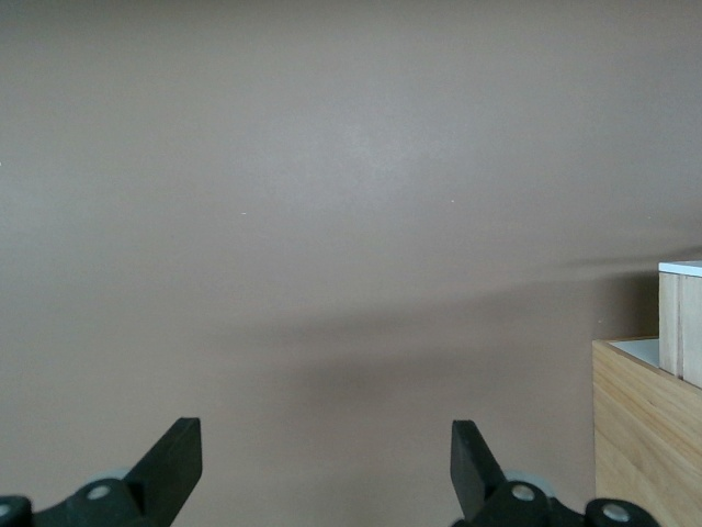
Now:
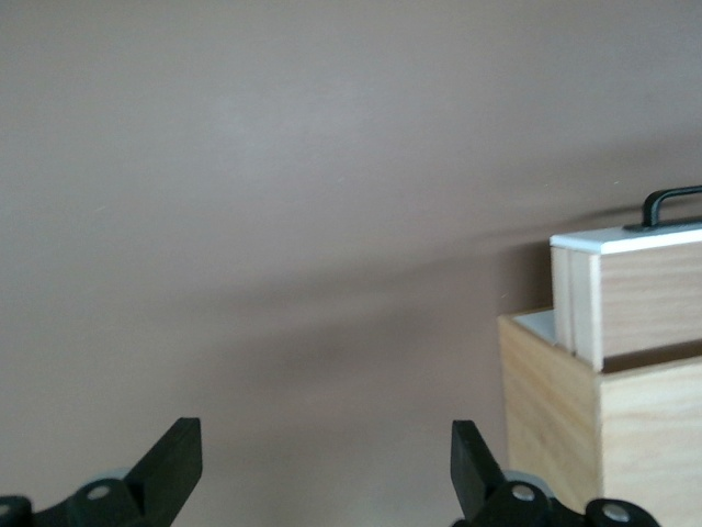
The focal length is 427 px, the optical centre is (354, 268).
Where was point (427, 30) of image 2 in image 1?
[545, 70]
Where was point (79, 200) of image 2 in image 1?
[230, 201]
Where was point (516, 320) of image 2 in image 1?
[613, 344]
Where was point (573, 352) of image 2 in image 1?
[679, 376]
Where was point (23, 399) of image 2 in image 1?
[162, 366]
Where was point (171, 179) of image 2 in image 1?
[307, 188]
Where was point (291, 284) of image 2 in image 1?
[399, 290]
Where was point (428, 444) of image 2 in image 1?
[513, 458]
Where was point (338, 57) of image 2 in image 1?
[462, 92]
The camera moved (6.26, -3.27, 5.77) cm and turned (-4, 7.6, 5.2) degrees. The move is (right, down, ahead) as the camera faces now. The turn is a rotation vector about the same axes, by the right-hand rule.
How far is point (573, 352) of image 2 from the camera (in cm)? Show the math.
Same point in image 1: (679, 376)
Lens distortion: small
Without the rotation = (679, 376) rotated by (4, -7.6, -5.2) degrees = (600, 313)
Disparity in y = 313 − 352 = -39 px
Pixels from centre = 313 − 268 = 45 px
Depth = (focal length × move down − pixels from centre × move ahead) / disparity = (427 × (-3.27) − 45 × 5.77) / (-39) = (-1396.29 − 259.65) / (-39) = -1655.94 / (-39) = 42.5 cm
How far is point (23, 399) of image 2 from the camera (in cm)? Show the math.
Same point in image 1: (162, 366)
Lens distortion: small
Without the rotation = (162, 366) rotated by (4, -7.6, -5.2) degrees = (102, 361)
Disparity in x = 102 − 23 = 79 px
Pixels from centre = 102 − 354 = -252 px
Depth = (focal length × move right − pixels from centre × move ahead) / disparity = (427 × 6.26 − (-252) × 5.77) / 79 = (2673.02 − (-1454.04)) / 79 = 4127.06 / 79 = 52.2 cm
